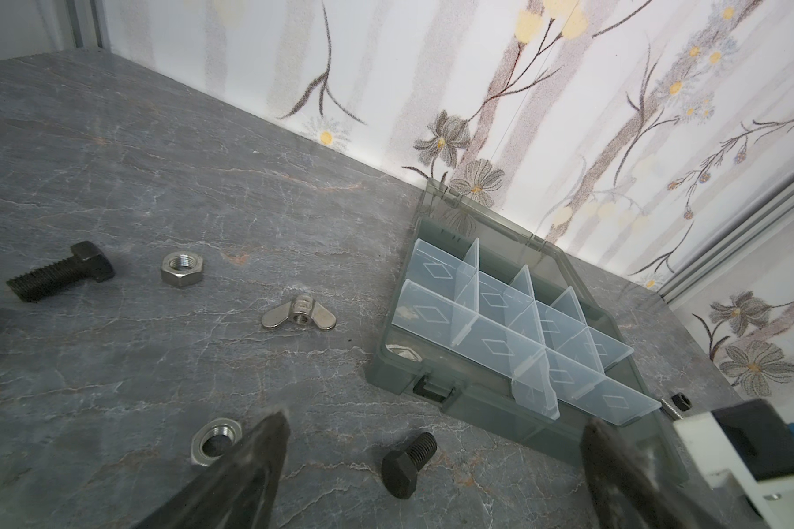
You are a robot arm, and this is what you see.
<question>Counting pixel columns from the left edge, does the black screw at (x=401, y=463) sit in a lower-numbered column than the silver nut at (x=181, y=263)?</question>
<answer>no</answer>
<question>If the robot turns its camera a little to the left, does the silver nut at (x=181, y=263) move toward the middle of the view?</question>
<answer>yes</answer>
